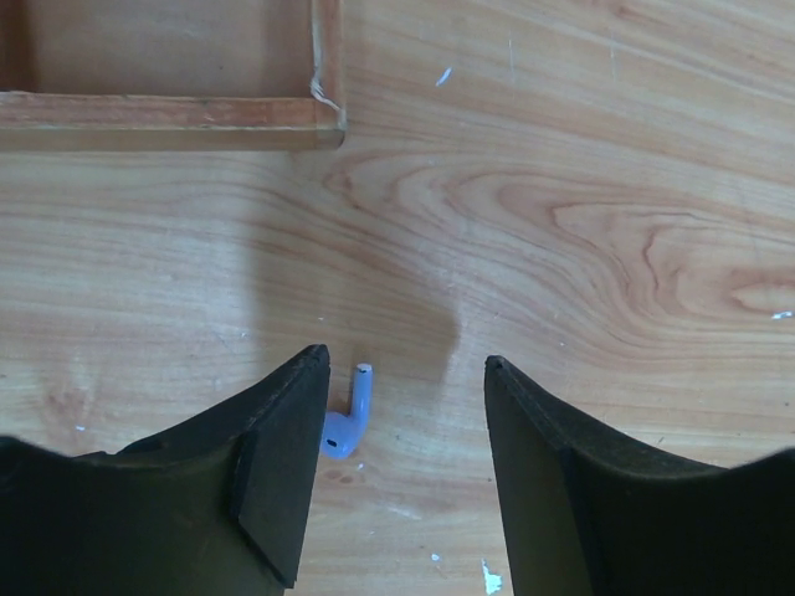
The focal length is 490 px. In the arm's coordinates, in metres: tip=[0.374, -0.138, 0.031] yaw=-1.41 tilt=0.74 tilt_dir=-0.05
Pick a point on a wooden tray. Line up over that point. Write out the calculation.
Wooden tray: pixel (103, 75)
Spot straight below the gripper: (393, 348)
Gap right in the picture ≈ -0.084 m
Gap up in the picture ≈ 0.082 m
Picture right, in the arm's axes = (cos(yaw), sin(yaw)) = (cos(-1.41), sin(-1.41)) = (0.160, -0.987)
Picture up, in the arm's axes = (-sin(yaw), cos(yaw)) = (0.987, 0.160)
Move = gap right * picture right + gap up * picture up = -0.084 * (0.160, -0.987) + 0.082 * (0.987, 0.160) = (0.067, 0.096) m
Target = tip + move = (0.374, -0.138) + (0.067, 0.096) = (0.441, -0.042) m
Length of the move = sqrt(0.067^2 + 0.096^2) = 0.117 m
Lined up before the move (within 0.02 m)? 0.117 >= 0.02, so no
